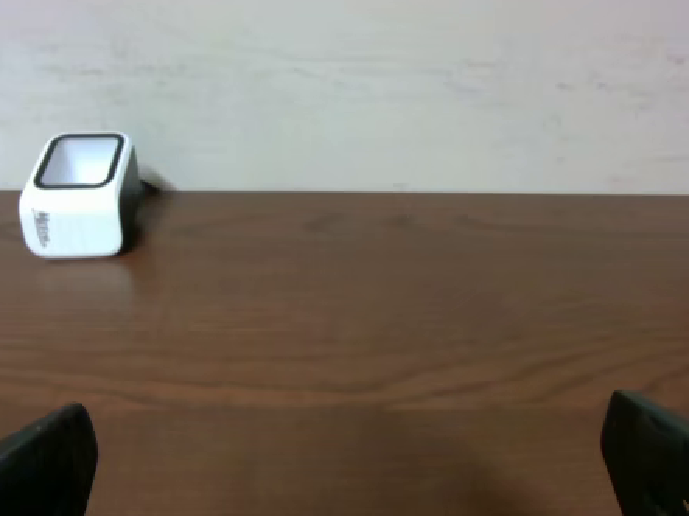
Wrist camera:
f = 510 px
Between the point at x=307, y=467 and the point at x=650, y=473, the greater distance from the camera belongs to the point at x=307, y=467.
Depth comparison of the point at x=400, y=111 and the point at x=495, y=362: the farther is the point at x=400, y=111.
The estimated depth of the point at x=0, y=347 from the camera is 35.9 centimeters.
The image puts the point at x=349, y=216 at a depth of 54.2 centimeters.
